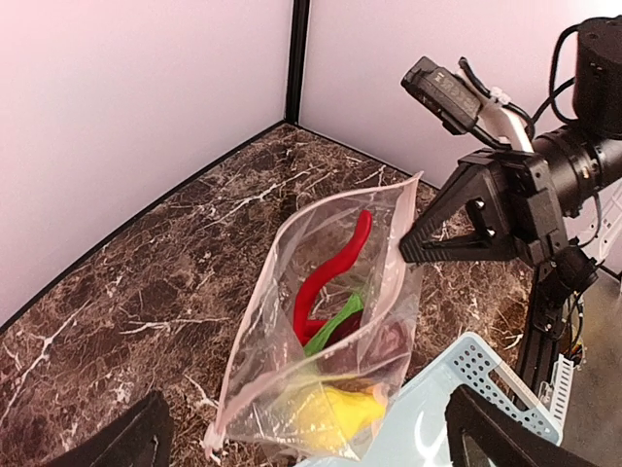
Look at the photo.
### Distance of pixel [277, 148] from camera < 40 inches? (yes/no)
Yes

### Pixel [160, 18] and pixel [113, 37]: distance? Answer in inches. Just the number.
3.7

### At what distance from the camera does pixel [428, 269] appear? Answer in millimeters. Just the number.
560

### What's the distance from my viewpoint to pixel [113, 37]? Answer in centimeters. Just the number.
39.3

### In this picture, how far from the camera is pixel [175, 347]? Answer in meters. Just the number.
0.427

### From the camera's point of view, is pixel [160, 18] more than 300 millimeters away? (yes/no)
Yes

